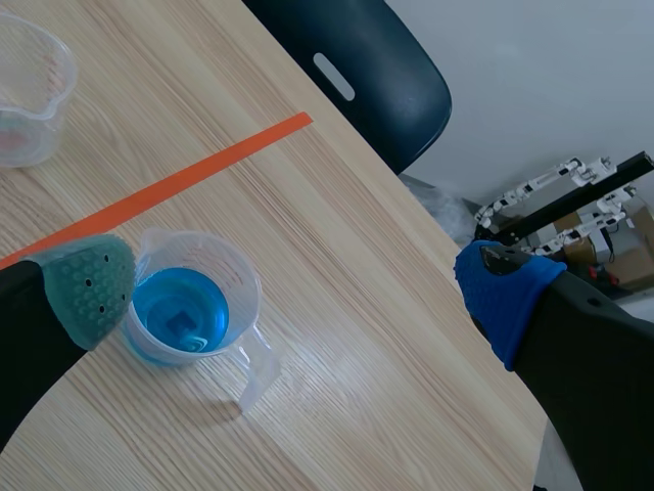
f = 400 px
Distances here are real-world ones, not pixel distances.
Measure how far the point at (167, 258) and the point at (314, 141) are from each other. Roughly 29.9 cm
Say the depth of the point at (610, 120). Roughly 143.7 cm
Depth reading at the point at (167, 258)? Roughly 30.8 cm
what depth is the point at (269, 86) at Roughly 54.3 cm
Length of the straight line joining the point at (462, 308) and the point at (159, 135)? Roughly 44.3 cm
Compute the depth of the point at (159, 135) in camera coordinates. Roughly 41.9 cm
The point at (498, 365) from the point at (610, 120), distance? Roughly 133.2 cm
Depth reading at the point at (462, 308)? Roughly 56.3 cm
